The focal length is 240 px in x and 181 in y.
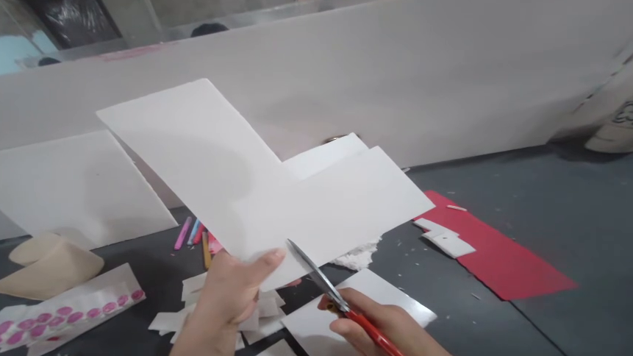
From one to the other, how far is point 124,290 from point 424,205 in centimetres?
50.3

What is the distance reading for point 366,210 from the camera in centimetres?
28.3

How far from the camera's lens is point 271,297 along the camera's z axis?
0.33 meters

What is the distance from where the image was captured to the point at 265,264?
21.0cm

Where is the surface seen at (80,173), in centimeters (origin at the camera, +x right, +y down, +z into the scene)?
(-44.6, -1.8, 37.6)

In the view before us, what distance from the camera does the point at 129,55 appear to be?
0.35m

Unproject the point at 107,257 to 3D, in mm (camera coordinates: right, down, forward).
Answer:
(-447, 218, 398)

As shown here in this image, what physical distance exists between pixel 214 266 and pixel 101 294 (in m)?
0.31

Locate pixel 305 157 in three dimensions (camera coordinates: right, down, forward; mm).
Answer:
(-16, -31, 297)

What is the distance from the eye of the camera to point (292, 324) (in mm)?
291

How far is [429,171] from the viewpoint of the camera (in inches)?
27.09

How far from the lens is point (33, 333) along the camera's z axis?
0.20 m

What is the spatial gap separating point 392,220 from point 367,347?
0.541 feet

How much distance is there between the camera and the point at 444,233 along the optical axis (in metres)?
0.46

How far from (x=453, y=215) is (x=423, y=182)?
148mm

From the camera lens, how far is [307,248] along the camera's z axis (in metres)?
0.25

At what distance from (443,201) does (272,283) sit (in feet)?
1.53
